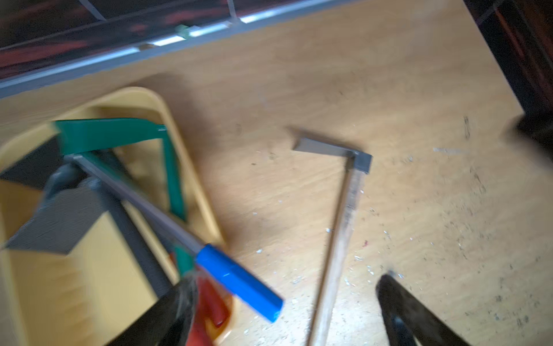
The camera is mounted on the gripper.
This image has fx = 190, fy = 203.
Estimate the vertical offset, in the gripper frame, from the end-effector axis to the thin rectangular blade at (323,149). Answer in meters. Move 0.027 meters down.
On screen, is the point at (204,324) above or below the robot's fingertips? In the photo, the point at (204,324) is below the robot's fingertips.
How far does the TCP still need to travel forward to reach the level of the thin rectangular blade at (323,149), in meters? Close to 0.257 meters.
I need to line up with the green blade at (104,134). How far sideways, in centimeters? 25.3 centimeters to the left or so.
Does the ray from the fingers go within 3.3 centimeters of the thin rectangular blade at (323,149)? nope
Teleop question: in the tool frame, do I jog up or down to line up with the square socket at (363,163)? Move down.
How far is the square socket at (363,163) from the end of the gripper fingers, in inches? 10.4 inches.
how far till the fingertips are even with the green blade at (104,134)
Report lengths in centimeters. It's 20.7 centimeters.
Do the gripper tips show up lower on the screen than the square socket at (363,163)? Yep.
